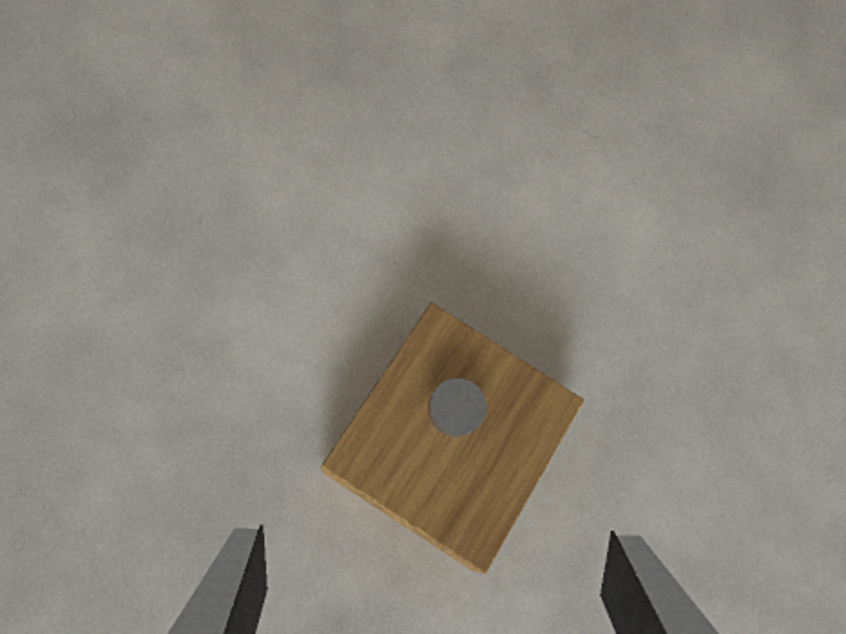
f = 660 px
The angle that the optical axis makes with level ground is 69 deg.
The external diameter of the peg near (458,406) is 2 centimetres.
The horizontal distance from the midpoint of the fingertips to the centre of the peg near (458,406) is 5 centimetres.
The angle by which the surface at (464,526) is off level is 0 deg.
